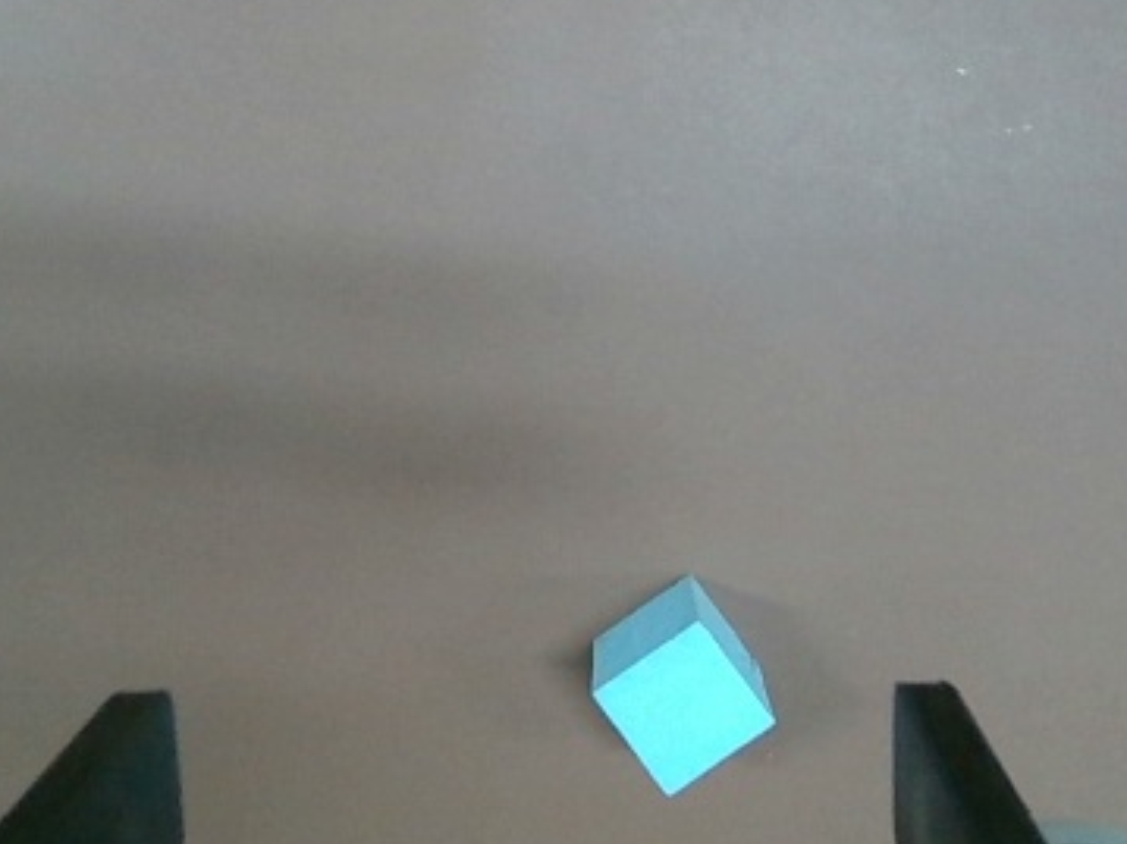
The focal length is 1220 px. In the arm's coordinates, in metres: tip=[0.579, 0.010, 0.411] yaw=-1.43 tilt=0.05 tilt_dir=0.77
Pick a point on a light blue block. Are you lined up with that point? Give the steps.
Light blue block: pixel (679, 685)
Going straight down, the gripper lands at: (616, 322)
Gap right in the image ≈ 0.027 m
Gap up in the image ≈ -0.152 m
Image right, in the arm's axes = (cos(yaw), sin(yaw)) = (cos(-1.43), sin(-1.43)) = (0.140, -0.990)
Image up, in the arm's axes = (-sin(yaw), cos(yaw)) = (0.990, 0.140)
Move = gap right * image right + gap up * image up = 0.027 * (0.140, -0.990) + (-0.152) * (0.990, 0.140) = (-0.147, -0.048) m
New position = tip + move = (0.579, 0.010) + (-0.147, -0.048) = (0.432, -0.038) m
Length of the move = sqrt((-0.147)^2 + (-0.048)^2) = 0.155 m
Lined up (within 0.02 m)? 0.155 >= 0.02, so no
